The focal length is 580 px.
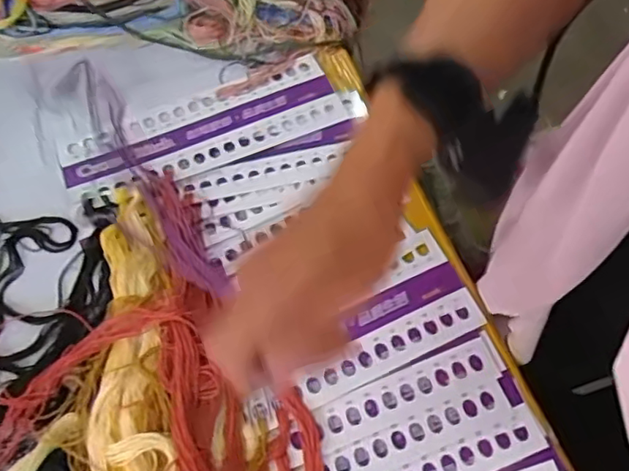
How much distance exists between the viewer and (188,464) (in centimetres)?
36.2

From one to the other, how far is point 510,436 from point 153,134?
1.222 feet

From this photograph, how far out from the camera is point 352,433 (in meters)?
0.394

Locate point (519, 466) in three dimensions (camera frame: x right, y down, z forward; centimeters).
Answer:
(13.4, 15.1, 38.2)

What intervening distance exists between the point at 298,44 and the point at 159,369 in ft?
1.048

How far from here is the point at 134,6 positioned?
55.2 cm

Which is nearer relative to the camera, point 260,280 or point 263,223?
point 260,280

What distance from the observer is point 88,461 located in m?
0.379

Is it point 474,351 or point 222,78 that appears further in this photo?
point 222,78

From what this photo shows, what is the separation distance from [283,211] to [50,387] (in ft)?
0.682

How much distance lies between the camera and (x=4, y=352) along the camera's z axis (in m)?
0.428

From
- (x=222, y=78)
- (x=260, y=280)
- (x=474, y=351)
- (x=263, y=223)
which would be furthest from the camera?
(x=222, y=78)

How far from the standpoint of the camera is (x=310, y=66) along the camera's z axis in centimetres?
53.3

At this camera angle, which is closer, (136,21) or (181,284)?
(181,284)

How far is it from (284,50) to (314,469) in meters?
0.361

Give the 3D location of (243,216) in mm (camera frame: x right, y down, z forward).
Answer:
(-57, -15, 468)

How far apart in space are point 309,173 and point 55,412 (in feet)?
0.835

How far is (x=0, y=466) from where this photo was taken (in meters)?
0.389

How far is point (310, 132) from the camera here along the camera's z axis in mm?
500

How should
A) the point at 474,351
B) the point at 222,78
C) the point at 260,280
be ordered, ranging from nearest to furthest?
the point at 260,280 < the point at 474,351 < the point at 222,78

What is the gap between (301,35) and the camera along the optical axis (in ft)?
1.795

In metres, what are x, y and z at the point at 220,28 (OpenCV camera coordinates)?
(-0.090, -0.198, 0.551)

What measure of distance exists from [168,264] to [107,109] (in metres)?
0.168
